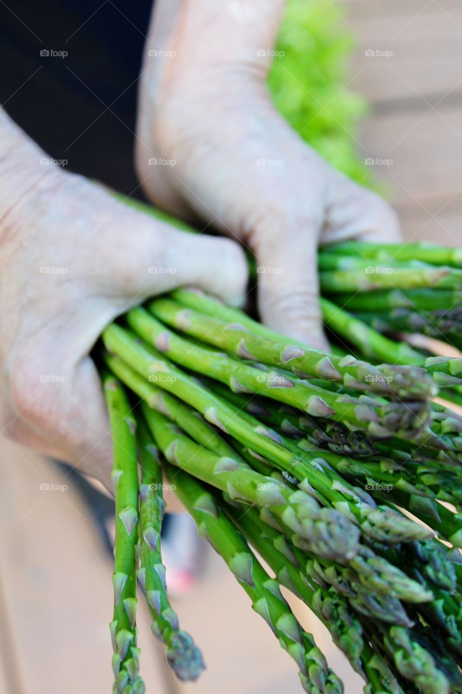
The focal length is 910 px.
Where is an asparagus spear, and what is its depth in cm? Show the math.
Location: (264, 442)
Edges: (106, 334), (409, 539)
Apparent size = sqrt((409 - 106)**2 + (539 - 334)**2) = 366 px
Physical size ~ 14.5 cm
Distance = focal length * physical size / apparent size = 910 * 14.5 / 366 = 36.1 cm
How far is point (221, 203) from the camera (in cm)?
47.9
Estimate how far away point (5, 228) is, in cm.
42.8
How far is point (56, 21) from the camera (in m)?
0.513
